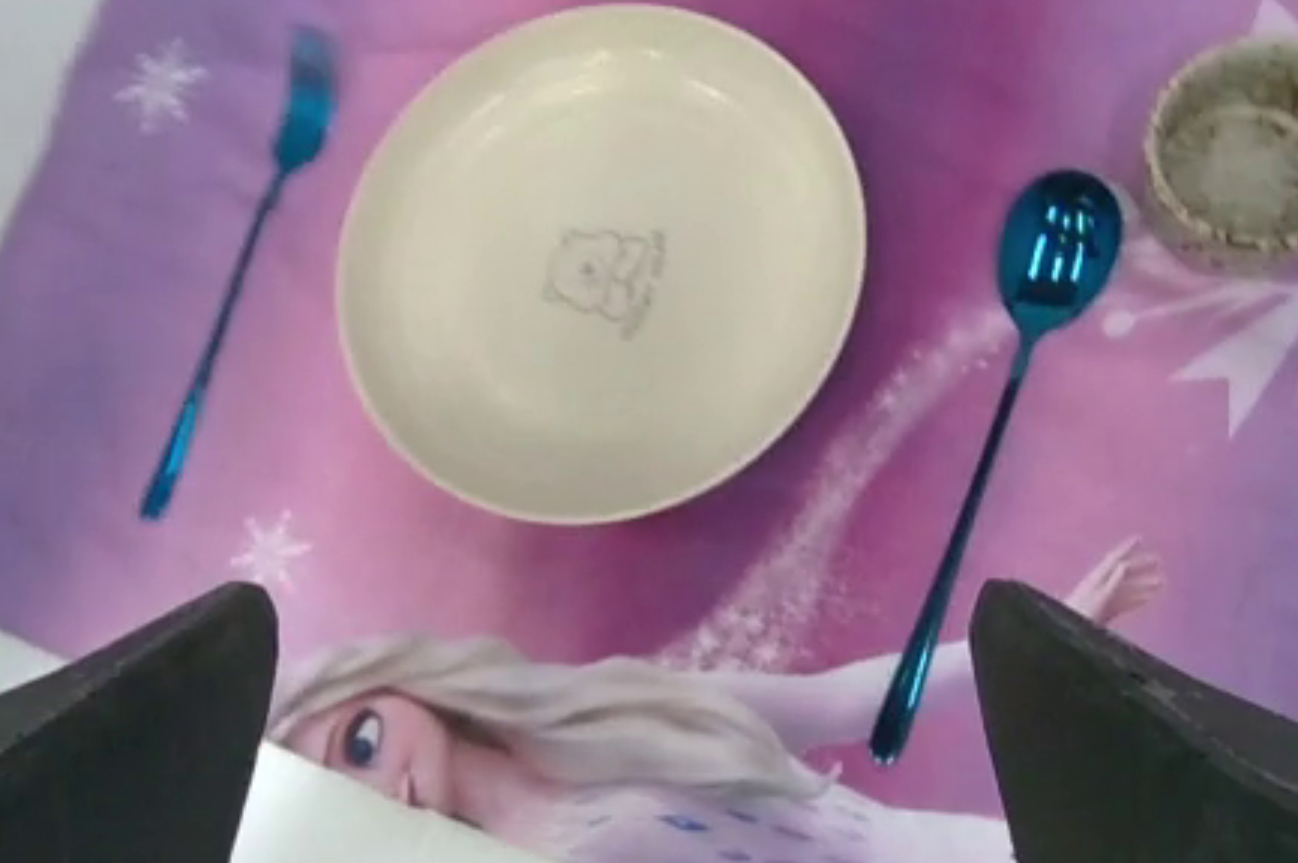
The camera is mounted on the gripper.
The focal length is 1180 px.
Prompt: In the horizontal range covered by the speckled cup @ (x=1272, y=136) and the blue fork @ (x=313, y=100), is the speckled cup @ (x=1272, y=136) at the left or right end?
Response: right

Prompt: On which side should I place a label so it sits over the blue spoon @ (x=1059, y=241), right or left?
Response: right

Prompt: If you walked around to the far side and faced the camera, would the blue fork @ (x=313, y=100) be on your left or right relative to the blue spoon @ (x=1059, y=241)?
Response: right

